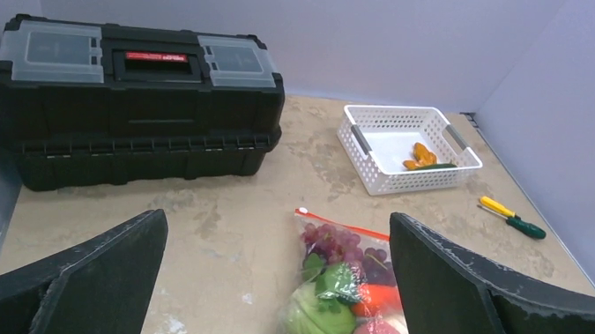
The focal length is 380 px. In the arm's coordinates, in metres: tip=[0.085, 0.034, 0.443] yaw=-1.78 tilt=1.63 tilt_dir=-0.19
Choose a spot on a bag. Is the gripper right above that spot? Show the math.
Bag: at (341, 320)
Going straight down, the gripper lands: below the image
Offset right in the image ≈ 0.175 m
Offset up in the image ≈ 0.120 m
Image right, in the arm's axes = (cos(yaw), sin(yaw)) = (cos(-1.78), sin(-1.78)) = (-0.208, -0.978)
Image up, in the arm's axes = (-sin(yaw), cos(yaw)) = (0.978, -0.208)
Move = offset right × image right + offset up × image up = 0.175 × (-0.208, -0.978) + 0.120 × (0.978, -0.208) = (0.081, -0.196) m
New position = tip + move = (0.085, 0.034) + (0.081, -0.196) = (0.166, -0.162) m
Distance to move = √(0.081² + (-0.196)²) = 0.212 m
Lined up (within 0.02 m)? 0.212 ≥ 0.02, so no
